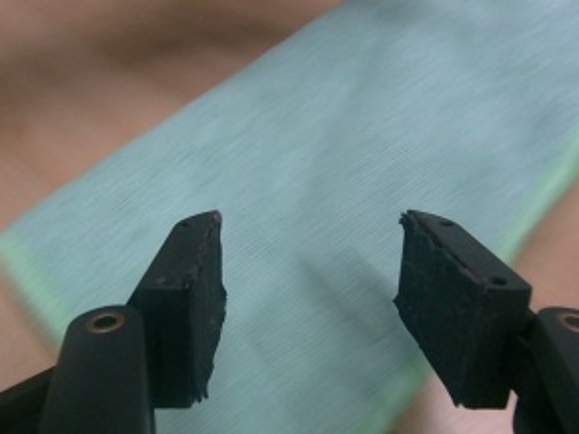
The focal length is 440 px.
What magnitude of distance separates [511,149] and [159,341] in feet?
0.45

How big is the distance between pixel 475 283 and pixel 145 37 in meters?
0.20

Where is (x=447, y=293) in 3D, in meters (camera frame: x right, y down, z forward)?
(0.028, 0.013, 0.077)

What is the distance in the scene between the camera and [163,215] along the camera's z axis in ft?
0.49

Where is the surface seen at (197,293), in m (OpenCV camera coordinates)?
(-0.015, 0.013, 0.071)

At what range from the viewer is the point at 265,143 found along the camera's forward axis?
16.6 centimetres

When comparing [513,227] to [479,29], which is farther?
[479,29]

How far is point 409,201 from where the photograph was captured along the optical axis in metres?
0.15

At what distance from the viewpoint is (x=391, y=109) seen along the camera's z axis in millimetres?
170

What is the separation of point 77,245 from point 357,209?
9.6 cm

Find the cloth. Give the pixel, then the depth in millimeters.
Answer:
(373,151), 159 millimeters

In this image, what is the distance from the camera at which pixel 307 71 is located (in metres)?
0.19

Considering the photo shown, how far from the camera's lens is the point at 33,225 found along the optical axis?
0.502 feet

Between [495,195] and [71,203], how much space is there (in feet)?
0.49

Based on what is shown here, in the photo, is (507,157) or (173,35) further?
(173,35)

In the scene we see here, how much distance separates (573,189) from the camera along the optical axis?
0.470 feet

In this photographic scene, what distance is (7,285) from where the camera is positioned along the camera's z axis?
14.0cm

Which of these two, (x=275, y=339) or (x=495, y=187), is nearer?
(x=275, y=339)
